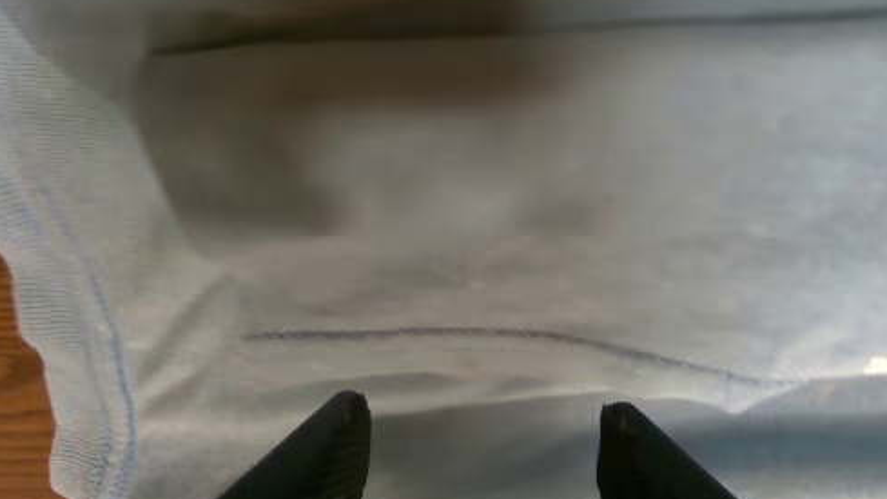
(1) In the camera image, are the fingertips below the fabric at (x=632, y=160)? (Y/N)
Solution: Y
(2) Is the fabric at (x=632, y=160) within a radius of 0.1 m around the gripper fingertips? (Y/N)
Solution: Y
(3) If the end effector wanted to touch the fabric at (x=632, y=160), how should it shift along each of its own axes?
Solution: right 0.028 m, then up 0.033 m, then forward 0.032 m
